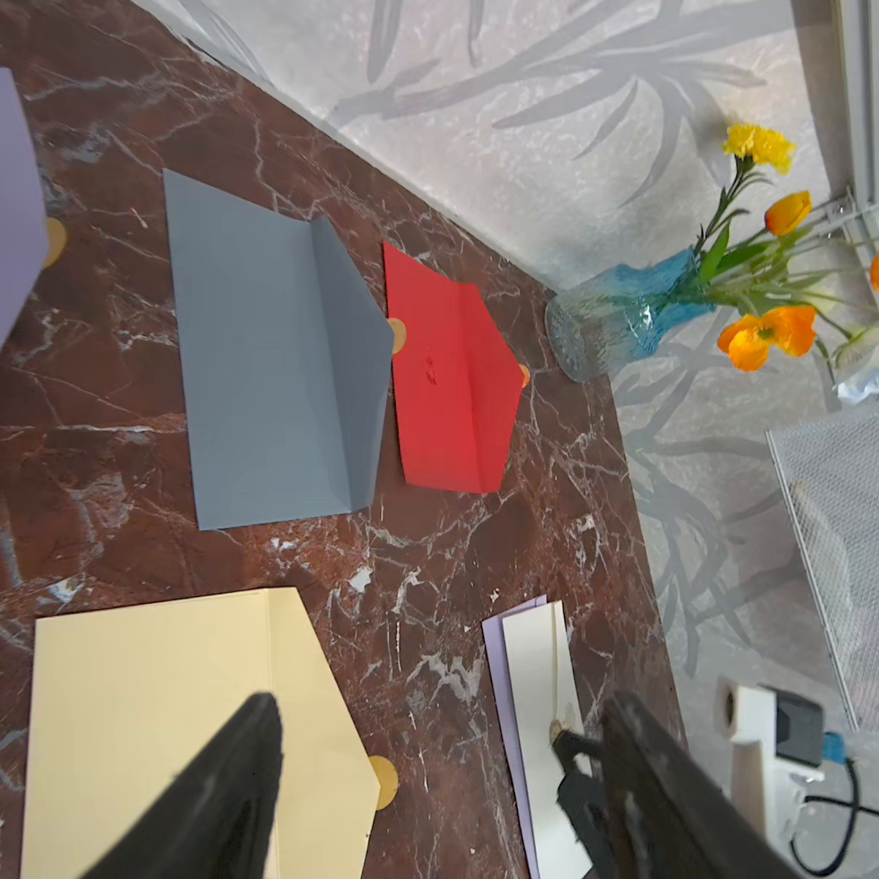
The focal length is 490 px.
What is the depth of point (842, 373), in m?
0.498
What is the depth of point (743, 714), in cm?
27.7
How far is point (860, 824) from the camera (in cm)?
63.5
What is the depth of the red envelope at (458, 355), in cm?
50.6
